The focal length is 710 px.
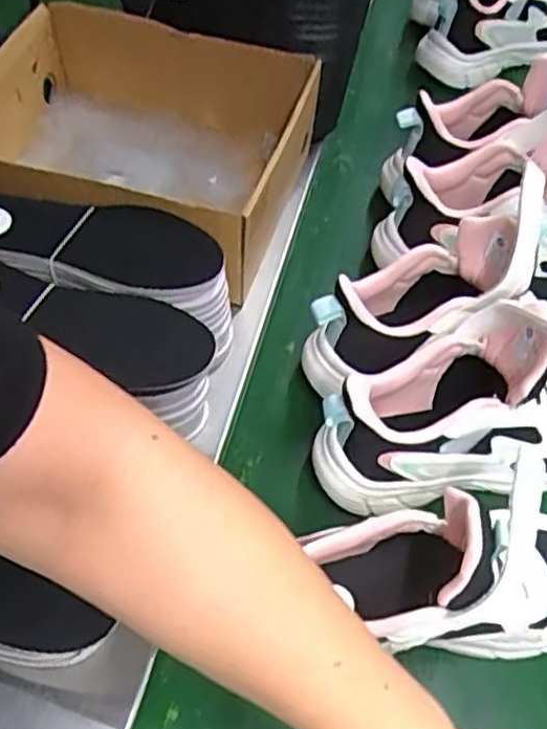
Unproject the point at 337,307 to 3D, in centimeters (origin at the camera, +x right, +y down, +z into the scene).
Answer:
(4.6, -4.0, 50.4)

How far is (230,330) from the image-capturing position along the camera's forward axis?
559 millimetres

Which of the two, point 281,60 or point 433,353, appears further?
point 281,60

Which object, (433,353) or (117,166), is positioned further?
(117,166)

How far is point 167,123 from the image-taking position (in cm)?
68.2

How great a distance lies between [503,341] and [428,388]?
68mm

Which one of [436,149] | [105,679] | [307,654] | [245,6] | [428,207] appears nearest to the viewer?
[307,654]

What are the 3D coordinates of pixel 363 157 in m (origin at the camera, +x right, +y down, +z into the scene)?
(0.091, -0.209, 0.726)

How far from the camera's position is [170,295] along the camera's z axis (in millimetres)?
487

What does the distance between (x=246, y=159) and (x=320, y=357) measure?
23.6 centimetres

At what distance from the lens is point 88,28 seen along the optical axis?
0.68 m

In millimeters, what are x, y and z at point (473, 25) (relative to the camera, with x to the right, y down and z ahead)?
(217, -367, 782)

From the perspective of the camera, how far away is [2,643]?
38.3 cm

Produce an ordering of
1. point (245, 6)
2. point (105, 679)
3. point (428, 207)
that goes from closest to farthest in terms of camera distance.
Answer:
point (105, 679)
point (428, 207)
point (245, 6)

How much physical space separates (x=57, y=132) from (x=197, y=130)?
0.13 m

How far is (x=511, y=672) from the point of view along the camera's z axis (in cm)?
45.6

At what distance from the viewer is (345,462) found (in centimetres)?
49.2

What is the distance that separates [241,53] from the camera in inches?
25.40

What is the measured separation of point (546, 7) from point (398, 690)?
77.4 centimetres

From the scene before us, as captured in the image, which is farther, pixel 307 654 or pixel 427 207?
pixel 427 207

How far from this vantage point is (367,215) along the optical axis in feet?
2.26

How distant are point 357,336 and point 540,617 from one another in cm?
22.5

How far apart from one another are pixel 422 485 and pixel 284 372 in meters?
0.17
